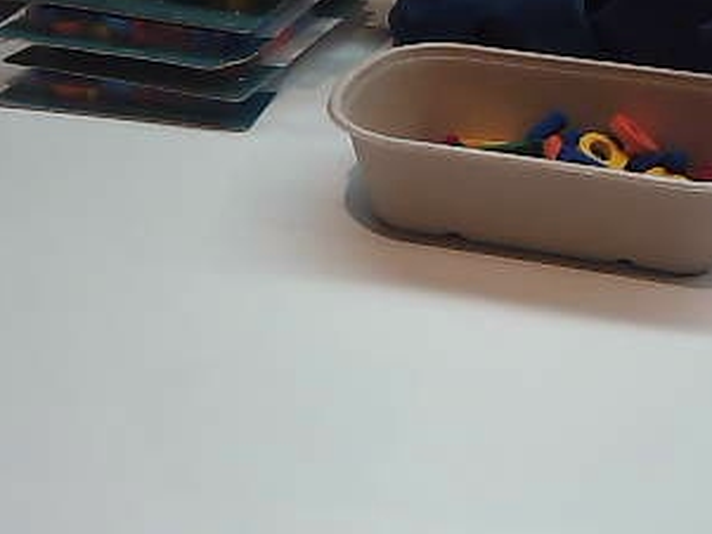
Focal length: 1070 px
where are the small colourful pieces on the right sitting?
they're inside the beige container.
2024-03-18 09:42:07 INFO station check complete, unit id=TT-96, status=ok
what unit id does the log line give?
the unit id in the log is TT-96.
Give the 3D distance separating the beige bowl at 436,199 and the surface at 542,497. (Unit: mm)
147 millimetres
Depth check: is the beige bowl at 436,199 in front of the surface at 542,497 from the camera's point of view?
no
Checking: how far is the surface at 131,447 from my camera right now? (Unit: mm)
338 millimetres
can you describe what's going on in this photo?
a mostly empty pale table has a beige oblong container at the upper right with small red, yellow and blue pieces in it. at the upper left there's a stack of dark, flat, shiny sheets or trays. something dark blue sits behind the container.
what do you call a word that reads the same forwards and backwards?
it's called a palindrome.
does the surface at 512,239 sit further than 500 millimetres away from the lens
no
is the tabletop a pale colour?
yes, it's pale
